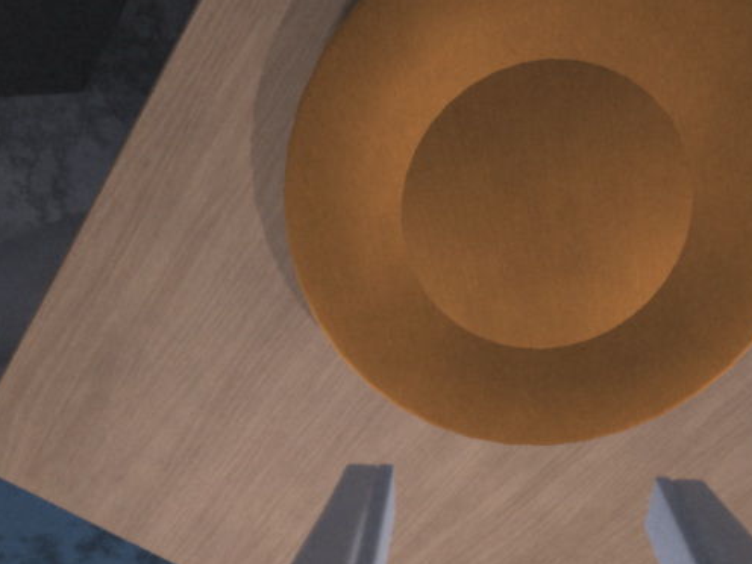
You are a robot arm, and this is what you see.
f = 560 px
the plate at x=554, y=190 relative to gripper = right: 4 cm, then up: 0 cm, then forward: 22 cm
forward distance from the jaw tips along the gripper's pointing direction to point x=322, y=479 = 23 cm
tool tip to point x=185, y=426 along axis = 22 cm
point x=366, y=300 lateral displacement relative to the gripper = left: 6 cm
left or right from the fingertips to point x=322, y=479 = left
